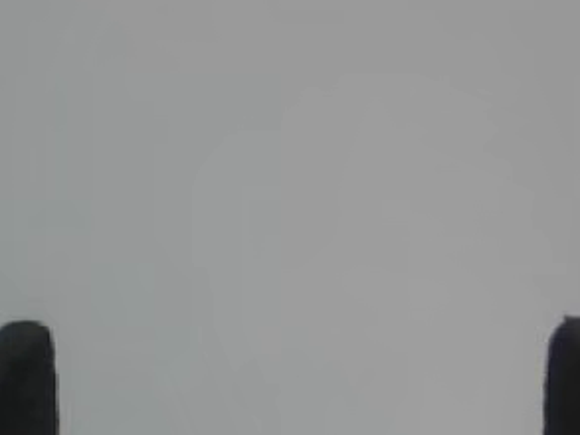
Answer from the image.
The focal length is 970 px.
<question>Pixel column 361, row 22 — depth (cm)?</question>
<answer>56.3 centimetres</answer>
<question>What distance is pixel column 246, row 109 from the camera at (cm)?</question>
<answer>57.0 centimetres</answer>
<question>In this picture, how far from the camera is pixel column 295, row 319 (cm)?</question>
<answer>61.3 centimetres</answer>
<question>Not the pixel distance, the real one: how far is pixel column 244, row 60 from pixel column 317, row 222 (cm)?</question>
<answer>11.0 centimetres</answer>
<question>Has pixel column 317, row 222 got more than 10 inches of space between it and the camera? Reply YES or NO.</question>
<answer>YES</answer>
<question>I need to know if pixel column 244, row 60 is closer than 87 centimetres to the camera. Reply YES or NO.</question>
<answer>YES</answer>
